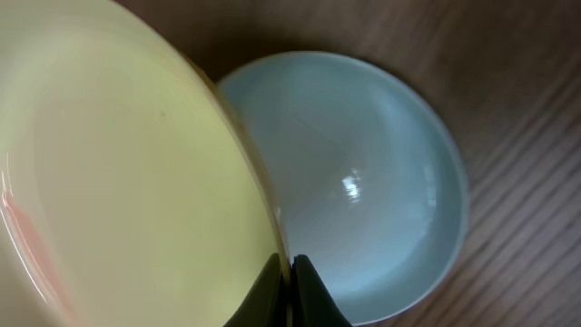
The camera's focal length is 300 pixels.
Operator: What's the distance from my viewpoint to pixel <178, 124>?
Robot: Approximately 9.3 centimeters
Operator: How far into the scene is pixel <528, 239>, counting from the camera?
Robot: Approximately 17.9 centimeters
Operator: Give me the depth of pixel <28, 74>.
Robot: Approximately 10.2 centimeters
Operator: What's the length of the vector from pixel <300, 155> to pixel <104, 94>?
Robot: Approximately 13.0 centimeters
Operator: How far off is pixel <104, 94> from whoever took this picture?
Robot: Approximately 9.6 centimeters
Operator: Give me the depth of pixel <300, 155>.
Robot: Approximately 20.4 centimeters
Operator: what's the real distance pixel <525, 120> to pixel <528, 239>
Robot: Approximately 7.4 centimeters
